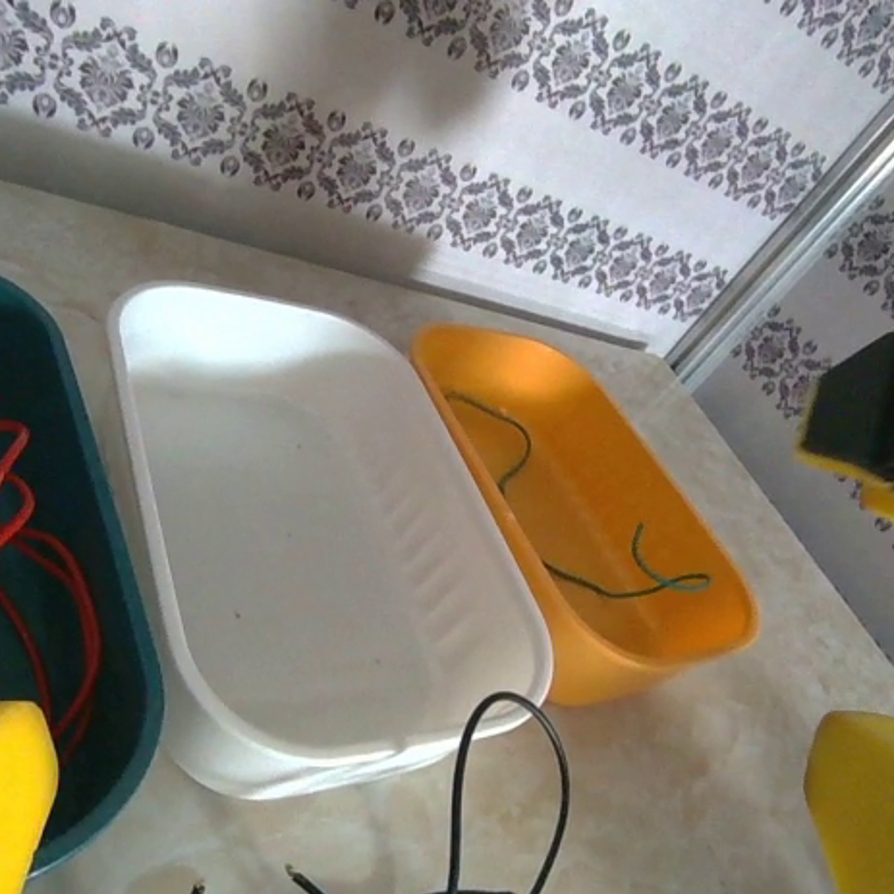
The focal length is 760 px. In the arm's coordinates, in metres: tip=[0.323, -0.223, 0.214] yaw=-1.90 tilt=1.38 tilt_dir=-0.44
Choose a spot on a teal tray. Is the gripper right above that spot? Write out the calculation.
Teal tray: pixel (51, 387)
Going straight down, the gripper lands: below the picture
Offset right in the picture ~ -0.091 m
Offset up in the picture ~ 0.197 m
Picture right, in the arm's axes = (cos(yaw), sin(yaw)) = (cos(-1.90), sin(-1.90)) = (-0.323, -0.946)
Picture up, in the arm's axes = (-sin(yaw), cos(yaw)) = (0.946, -0.323)
Move = offset right * picture right + offset up * picture up = -0.091 * (-0.323, -0.946) + 0.197 * (0.946, -0.323) = (0.216, 0.022) m
Goal = tip + move = (0.323, -0.223) + (0.216, 0.022) = (0.539, -0.201) m
Distance to move = sqrt(0.216**2 + 0.022**2) = 0.217 m
Lined up (within 0.02 m)? 0.217 >= 0.02, so no
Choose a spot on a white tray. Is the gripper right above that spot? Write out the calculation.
White tray: pixel (302, 539)
Going straight down, the gripper lands: below the picture
Offset right in the picture ~ 0.035 m
Offset up in the picture ~ 0.222 m
Picture right, in the arm's axes = (cos(yaw), sin(yaw)) = (cos(-1.90), sin(-1.90)) = (-0.323, -0.946)
Picture up, in the arm's axes = (-sin(yaw), cos(yaw)) = (0.946, -0.323)
Move = offset right * picture right + offset up * picture up = 0.035 * (-0.323, -0.946) + 0.222 * (0.946, -0.323) = (0.199, -0.105) m
Goal = tip + move = (0.323, -0.223) + (0.199, -0.105) = (0.522, -0.328) m
Distance to move = sqrt(0.199**2 + (-0.105)**2) = 0.225 m
Lined up (within 0.02 m)? 0.225 >= 0.02, so no
